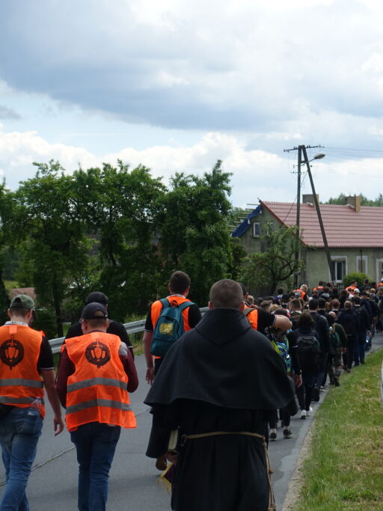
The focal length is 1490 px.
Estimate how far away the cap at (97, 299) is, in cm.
1190.0
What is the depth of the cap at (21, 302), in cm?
1059.3
